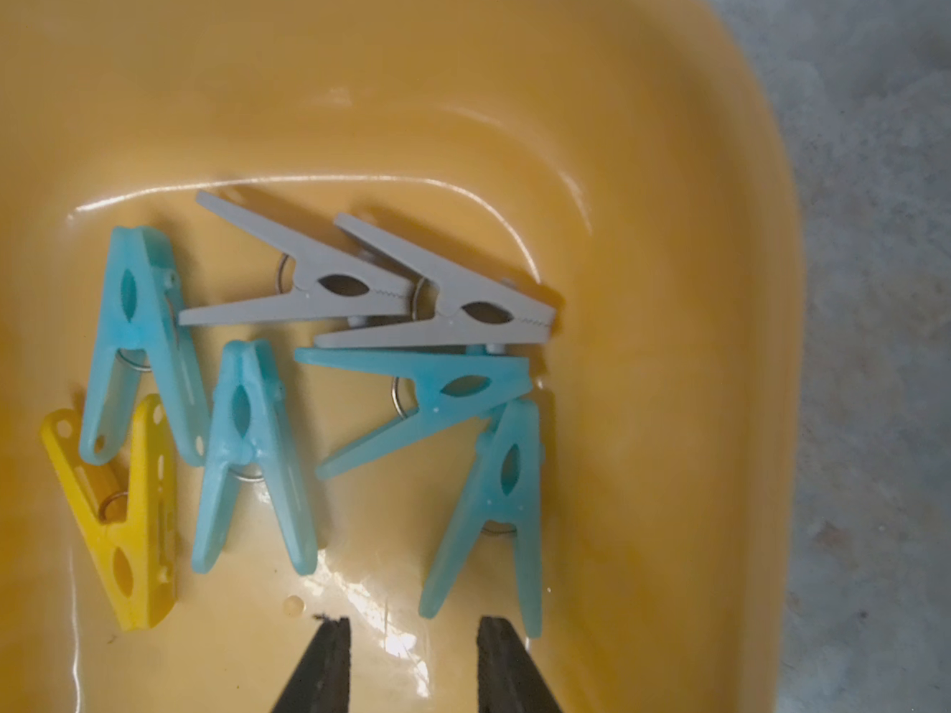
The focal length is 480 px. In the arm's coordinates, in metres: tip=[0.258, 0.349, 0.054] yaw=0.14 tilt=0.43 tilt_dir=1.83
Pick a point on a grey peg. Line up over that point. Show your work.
Grey peg: at (374, 291)
Spot straight below the gripper: (423, 569)
Error right in the image ≈ -0.011 m
Error up in the image ≈ 0.065 m
Image right, in the arm's axes = (cos(yaw), sin(yaw)) = (cos(0.14), sin(0.14)) = (0.990, 0.140)
Image up, in the arm's axes = (-sin(yaw), cos(yaw)) = (-0.140, 0.990)
Move = error right × image right + error up × image up = -0.011 × (0.990, 0.140) + 0.065 × (-0.140, 0.990) = (-0.020, 0.063) m
Target = tip + move = (0.258, 0.349) + (-0.020, 0.063) = (0.238, 0.412) m
Distance to move = √((-0.020)² + 0.063²) = 0.066 m
Lined up to begin with (within 0.02 m)? 0.066 ≥ 0.02, so no
